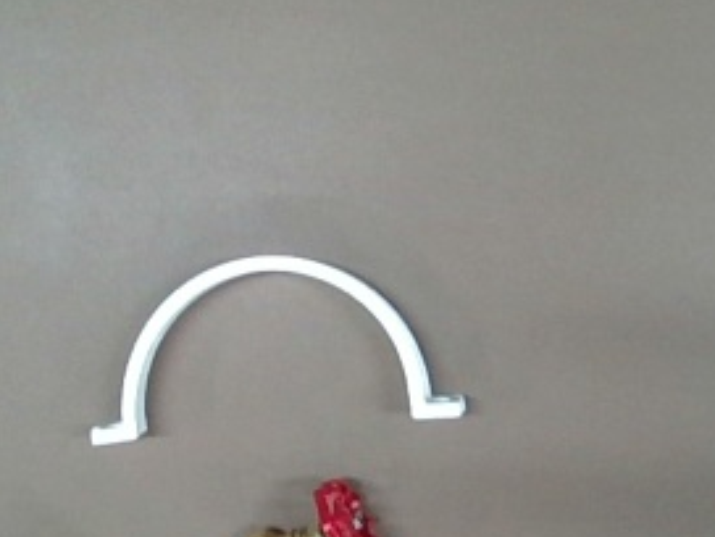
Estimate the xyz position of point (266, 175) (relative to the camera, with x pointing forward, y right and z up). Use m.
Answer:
(0.557, -0.048, 0.049)

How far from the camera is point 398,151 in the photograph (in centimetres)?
55.2

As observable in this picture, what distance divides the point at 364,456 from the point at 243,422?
0.228ft

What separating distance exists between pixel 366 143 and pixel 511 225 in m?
0.088

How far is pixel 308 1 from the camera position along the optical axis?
1.821 feet

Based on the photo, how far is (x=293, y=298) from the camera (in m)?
0.557

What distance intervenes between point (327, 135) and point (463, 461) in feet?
0.626

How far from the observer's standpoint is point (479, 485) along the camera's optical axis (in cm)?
55.0

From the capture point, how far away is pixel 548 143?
21.50 inches

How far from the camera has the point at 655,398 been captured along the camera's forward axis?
54.2 cm

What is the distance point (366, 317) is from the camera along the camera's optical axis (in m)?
0.554

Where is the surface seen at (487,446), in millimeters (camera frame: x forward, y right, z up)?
(549, 71, -97)

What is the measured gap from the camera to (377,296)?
536 mm

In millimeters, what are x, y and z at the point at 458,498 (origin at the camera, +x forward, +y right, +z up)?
(551, 56, -127)

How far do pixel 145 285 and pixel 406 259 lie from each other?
0.469ft

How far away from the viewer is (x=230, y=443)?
56.0cm

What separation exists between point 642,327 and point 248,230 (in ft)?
0.717

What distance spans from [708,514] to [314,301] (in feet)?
0.802
